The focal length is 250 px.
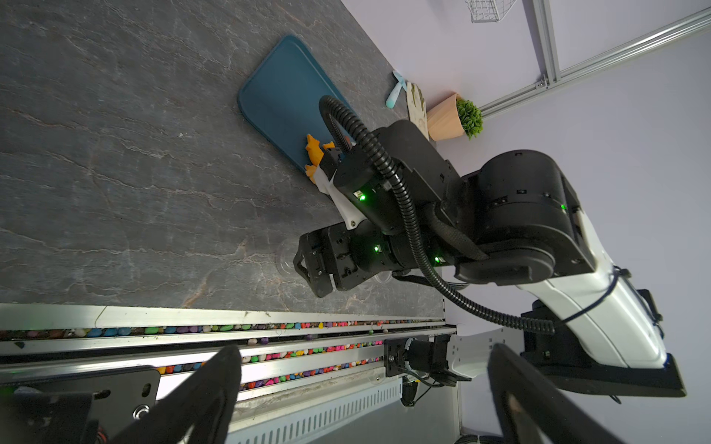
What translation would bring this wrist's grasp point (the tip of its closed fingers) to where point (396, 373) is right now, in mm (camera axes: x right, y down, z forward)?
(84, 265, 447)

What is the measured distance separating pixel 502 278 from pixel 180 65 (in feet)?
1.381

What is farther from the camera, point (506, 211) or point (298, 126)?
point (298, 126)

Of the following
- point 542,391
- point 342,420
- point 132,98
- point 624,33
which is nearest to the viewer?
point 542,391

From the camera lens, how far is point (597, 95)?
0.735 m

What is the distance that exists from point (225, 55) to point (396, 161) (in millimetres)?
364

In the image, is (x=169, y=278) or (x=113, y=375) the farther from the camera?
(x=169, y=278)

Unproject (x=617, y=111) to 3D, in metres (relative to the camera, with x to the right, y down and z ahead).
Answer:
(0.727, -0.281, 0.698)

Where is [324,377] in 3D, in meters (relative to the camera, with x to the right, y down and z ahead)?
(-0.056, 0.247, 0.414)

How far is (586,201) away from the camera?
69.9 cm

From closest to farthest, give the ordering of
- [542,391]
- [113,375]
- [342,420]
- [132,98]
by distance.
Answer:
[542,391] < [113,375] < [132,98] < [342,420]

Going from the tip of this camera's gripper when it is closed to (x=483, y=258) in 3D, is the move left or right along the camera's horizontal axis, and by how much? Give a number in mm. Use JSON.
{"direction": "right", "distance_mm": 79}

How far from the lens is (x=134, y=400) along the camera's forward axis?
24.1cm

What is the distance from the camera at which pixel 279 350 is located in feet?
1.196

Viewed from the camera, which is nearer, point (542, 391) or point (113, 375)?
point (542, 391)

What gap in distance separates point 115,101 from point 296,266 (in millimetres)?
255

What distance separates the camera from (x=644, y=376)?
227mm

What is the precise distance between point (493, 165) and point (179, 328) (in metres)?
0.350

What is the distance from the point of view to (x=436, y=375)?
1.700 feet

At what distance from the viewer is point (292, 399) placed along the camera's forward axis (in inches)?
14.28

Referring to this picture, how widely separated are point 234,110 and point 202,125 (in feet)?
0.182

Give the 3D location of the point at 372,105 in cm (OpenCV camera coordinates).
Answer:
(3.7, -28.0, 65.8)

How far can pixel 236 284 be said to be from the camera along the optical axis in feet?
1.087

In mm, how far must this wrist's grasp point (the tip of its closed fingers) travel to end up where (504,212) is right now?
113

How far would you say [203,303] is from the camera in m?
0.301

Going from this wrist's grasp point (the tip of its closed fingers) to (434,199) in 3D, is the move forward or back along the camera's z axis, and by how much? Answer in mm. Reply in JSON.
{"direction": "forward", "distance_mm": 63}

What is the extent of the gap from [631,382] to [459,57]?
31.69 inches
